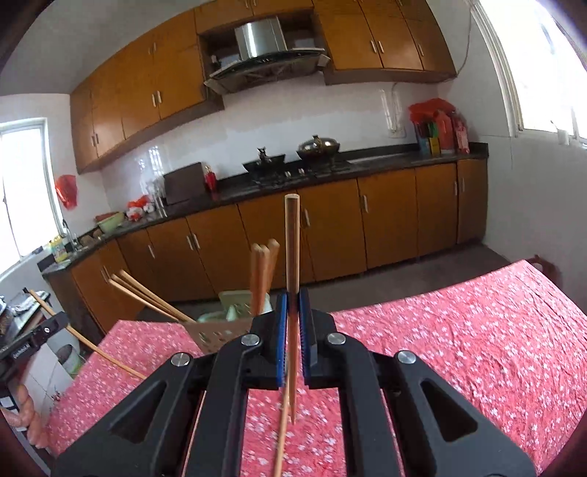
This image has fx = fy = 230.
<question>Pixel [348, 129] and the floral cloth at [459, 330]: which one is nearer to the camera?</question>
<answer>floral cloth at [459, 330]</answer>
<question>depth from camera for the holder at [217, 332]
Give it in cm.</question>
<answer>29</answer>
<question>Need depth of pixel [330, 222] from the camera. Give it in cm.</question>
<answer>144</answer>
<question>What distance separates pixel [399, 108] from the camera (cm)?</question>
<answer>164</answer>
